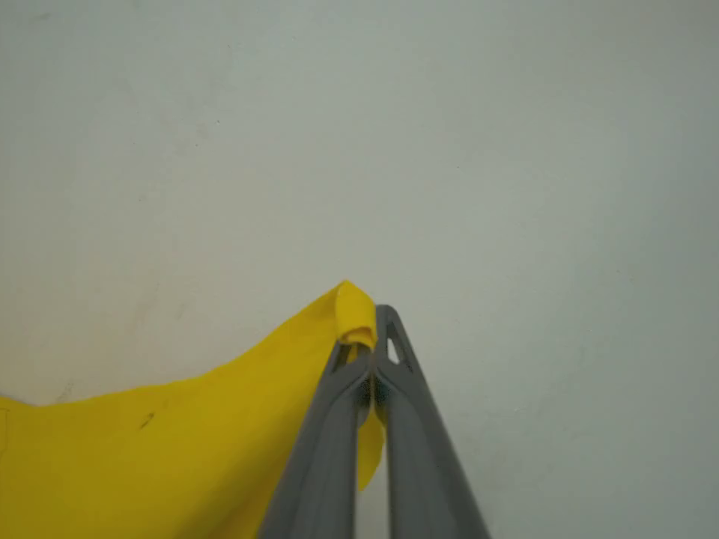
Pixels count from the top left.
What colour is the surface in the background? Pale grey
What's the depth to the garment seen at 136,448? The depth is 7.2 in.
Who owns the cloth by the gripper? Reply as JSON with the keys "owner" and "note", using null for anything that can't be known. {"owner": null, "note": "The photo doesn't show who owns the cloth."}
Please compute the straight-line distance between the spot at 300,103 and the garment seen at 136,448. Roughly 7.4 in.
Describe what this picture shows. A grey gripper is at the edge of a piece of yellow fabric, in front of a plain pale surface.
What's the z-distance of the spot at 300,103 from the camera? The depth is 7.2 in.
